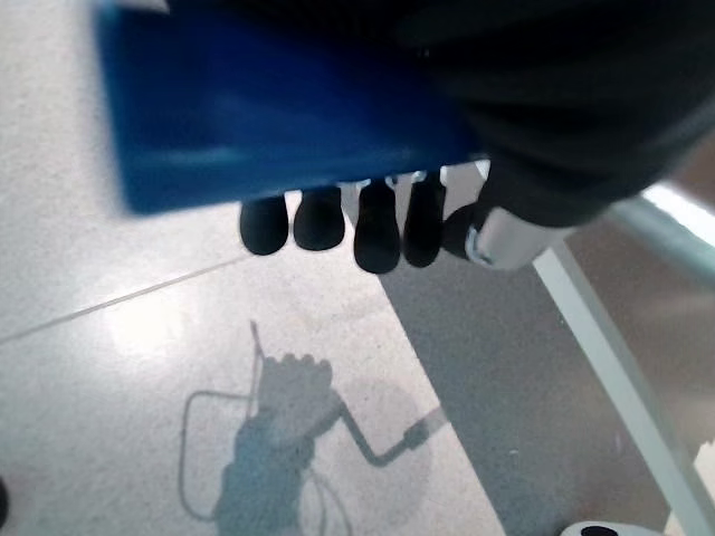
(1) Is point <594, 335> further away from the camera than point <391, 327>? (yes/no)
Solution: no
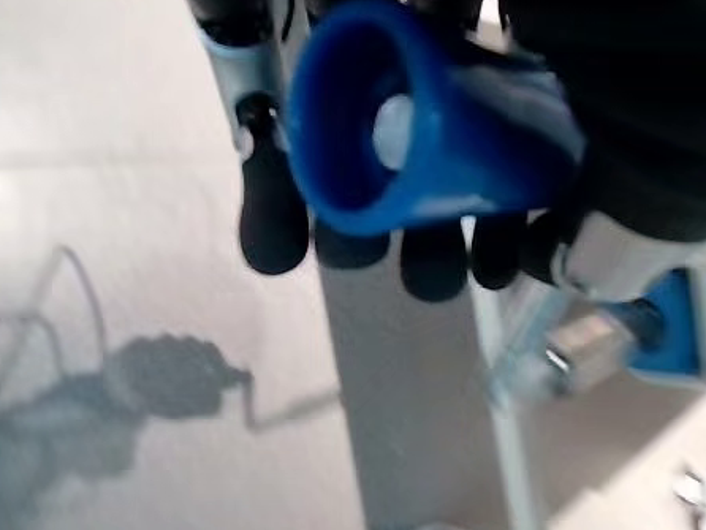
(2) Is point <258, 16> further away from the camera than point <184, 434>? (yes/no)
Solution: no
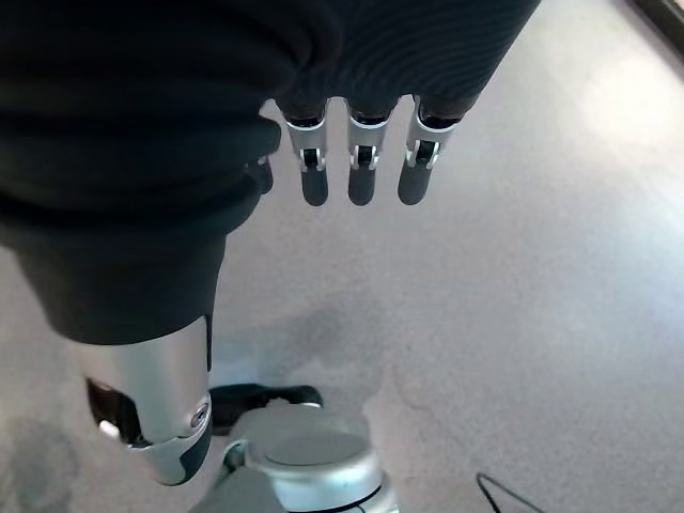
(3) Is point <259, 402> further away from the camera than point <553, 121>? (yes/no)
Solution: no
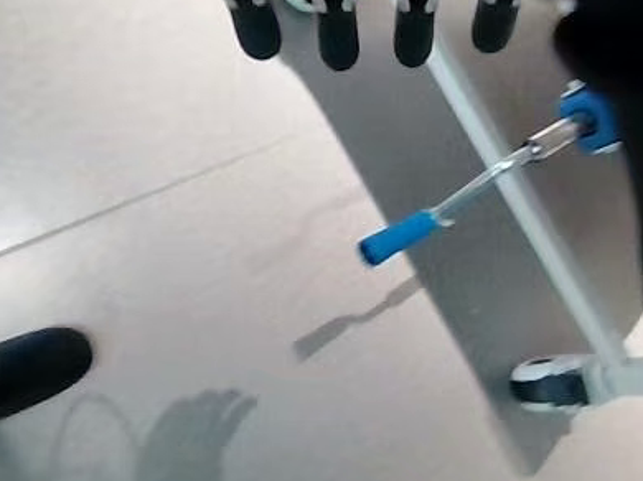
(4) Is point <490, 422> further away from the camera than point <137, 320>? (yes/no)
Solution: yes
